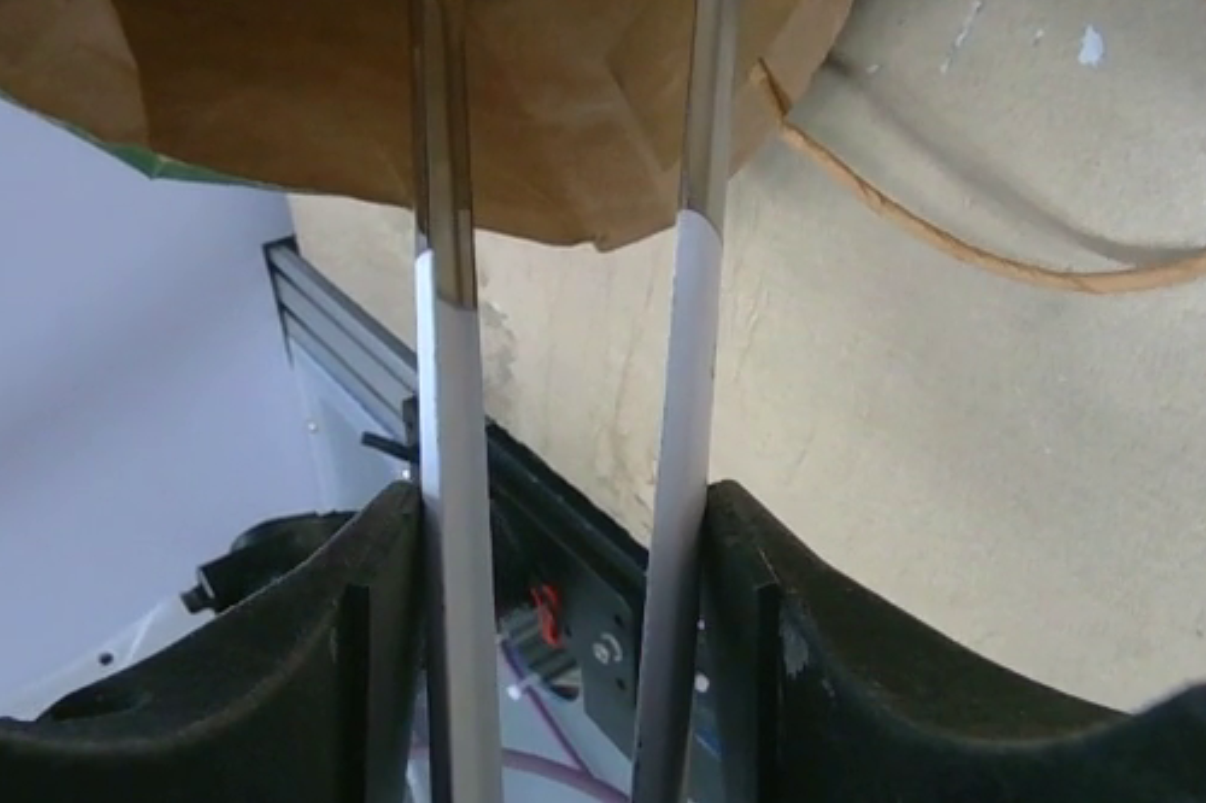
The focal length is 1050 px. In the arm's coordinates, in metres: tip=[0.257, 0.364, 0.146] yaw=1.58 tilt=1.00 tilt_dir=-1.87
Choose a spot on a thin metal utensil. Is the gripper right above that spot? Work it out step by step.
Thin metal utensil: pixel (659, 722)
Where the gripper would land: (1113, 248)
Error right in the picture ≈ 0.034 m (measured parallel to the ground, though from here the point appears left of the landing spot)
Error up in the picture ≈ -0.006 m
Picture right, in the arm's axes = (cos(yaw), sin(yaw)) = (cos(1.58), sin(1.58)) = (-0.009, 1.000)
Picture up, in the arm's axes = (-sin(yaw), cos(yaw)) = (-1.000, -0.009)
Move = error right × picture right + error up × picture up = 0.034 × (-0.009, 1.000) + (-0.006) × (-1.000, -0.009) = (0.006, 0.034) m
Target = tip + move = (0.257, 0.364) + (0.006, 0.034) = (0.263, 0.398) m
Distance to move = √(0.006² + 0.034²) = 0.035 m
Lined up (within 0.02 m)? 0.035 ≥ 0.02, so no
